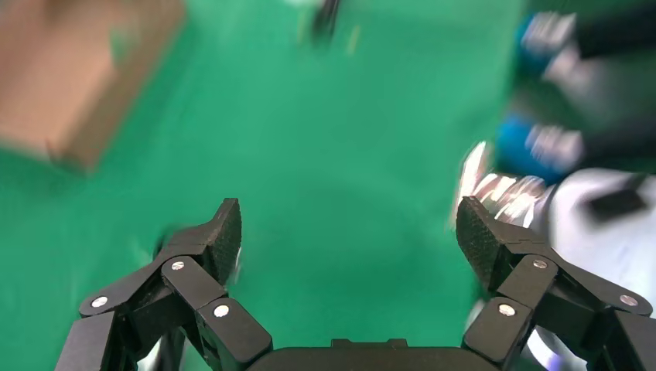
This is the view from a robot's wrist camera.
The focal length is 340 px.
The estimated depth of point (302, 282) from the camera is 28.3 centimetres.
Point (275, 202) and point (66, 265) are 19.5 centimetres apart.
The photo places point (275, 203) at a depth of 29.7 centimetres.
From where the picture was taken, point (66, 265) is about 29.8 centimetres away.
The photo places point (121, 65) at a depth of 32.8 centimetres.
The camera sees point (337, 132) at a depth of 30.7 centimetres.
